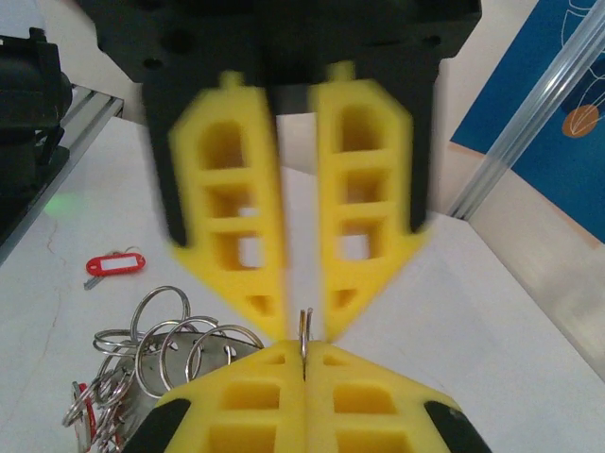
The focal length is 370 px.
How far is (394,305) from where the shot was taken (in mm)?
454

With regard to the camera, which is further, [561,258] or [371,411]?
[561,258]

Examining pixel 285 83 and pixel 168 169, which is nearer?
pixel 168 169

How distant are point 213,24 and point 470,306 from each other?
0.536 metres

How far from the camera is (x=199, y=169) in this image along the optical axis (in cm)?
8.3

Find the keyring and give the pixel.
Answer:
(192, 352)

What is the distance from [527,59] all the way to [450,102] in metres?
0.151

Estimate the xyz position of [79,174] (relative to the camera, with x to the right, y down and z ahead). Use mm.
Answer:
(-254, -60, 424)

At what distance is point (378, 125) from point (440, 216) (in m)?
0.733

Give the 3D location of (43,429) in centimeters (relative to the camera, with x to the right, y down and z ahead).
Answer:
(-15.3, 12.2, 22.0)

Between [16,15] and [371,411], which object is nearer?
[371,411]

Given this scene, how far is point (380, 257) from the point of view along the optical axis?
0.089m

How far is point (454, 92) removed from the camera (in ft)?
2.265

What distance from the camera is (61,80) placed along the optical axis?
0.304 m

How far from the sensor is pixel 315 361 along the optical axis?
78mm

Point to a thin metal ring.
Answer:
[303, 326]

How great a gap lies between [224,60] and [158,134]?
21 mm

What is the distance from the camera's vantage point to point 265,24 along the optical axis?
0.081 meters

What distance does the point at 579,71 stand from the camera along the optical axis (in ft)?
2.187
